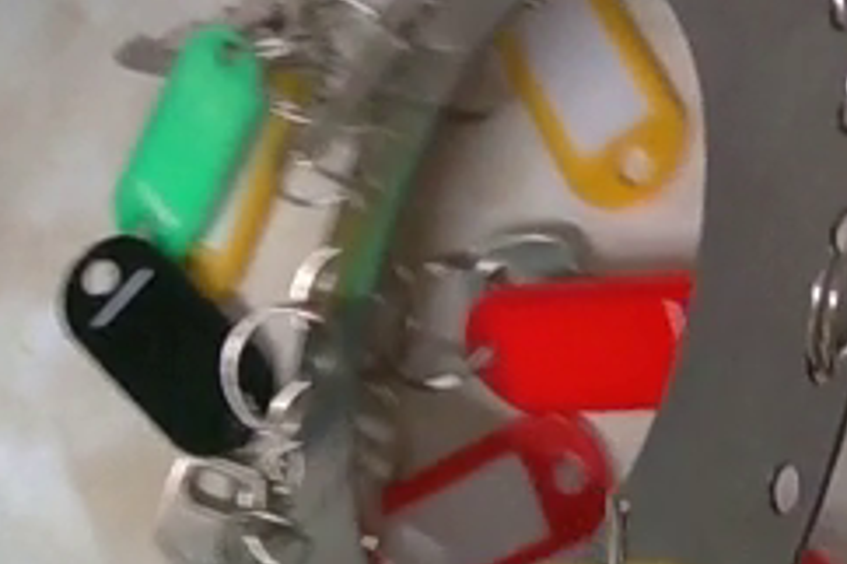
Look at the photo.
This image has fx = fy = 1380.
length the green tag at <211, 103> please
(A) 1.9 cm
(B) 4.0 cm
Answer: B
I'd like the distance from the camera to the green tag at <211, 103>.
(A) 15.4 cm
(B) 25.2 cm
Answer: B
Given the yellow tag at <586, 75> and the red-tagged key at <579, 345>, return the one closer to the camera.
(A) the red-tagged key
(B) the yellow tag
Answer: A
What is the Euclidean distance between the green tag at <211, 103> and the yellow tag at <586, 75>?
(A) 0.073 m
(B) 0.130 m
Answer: A
